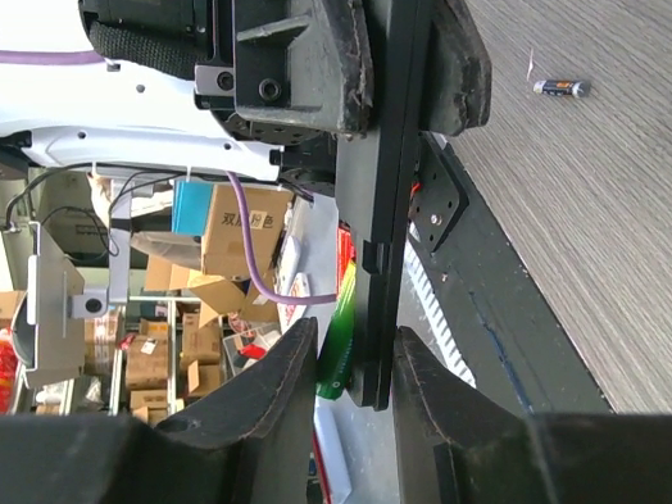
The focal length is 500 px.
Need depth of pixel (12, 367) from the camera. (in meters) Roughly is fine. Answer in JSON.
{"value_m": 3.06}
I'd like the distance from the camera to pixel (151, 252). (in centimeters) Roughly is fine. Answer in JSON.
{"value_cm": 159}
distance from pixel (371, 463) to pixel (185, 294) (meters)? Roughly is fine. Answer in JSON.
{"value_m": 3.79}
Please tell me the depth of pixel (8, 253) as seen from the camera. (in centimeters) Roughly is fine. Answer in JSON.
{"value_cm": 396}
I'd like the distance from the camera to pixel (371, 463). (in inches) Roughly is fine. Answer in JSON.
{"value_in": 22}
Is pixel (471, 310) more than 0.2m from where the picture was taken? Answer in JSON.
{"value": true}
